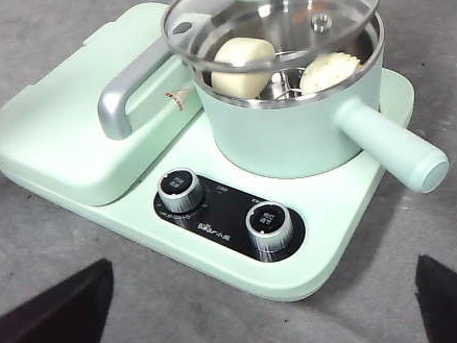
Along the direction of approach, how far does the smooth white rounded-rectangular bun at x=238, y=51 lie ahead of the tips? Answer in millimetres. Estimated 292 mm.
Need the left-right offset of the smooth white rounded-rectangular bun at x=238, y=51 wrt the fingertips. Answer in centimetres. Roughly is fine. 2 cm left or so.
